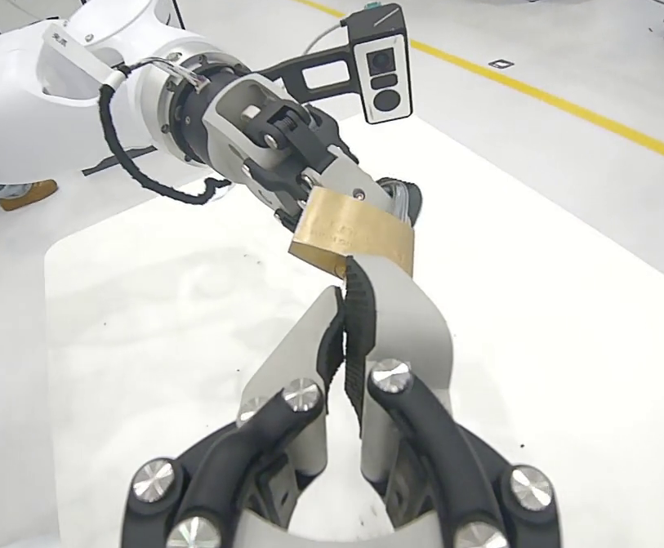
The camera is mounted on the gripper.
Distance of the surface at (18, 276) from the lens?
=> About 1706 mm.
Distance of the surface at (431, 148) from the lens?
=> About 589 mm.
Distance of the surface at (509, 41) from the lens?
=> About 2819 mm.
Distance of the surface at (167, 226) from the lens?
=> About 555 mm.
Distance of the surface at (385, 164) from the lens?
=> About 577 mm.
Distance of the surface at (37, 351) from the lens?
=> About 1391 mm.
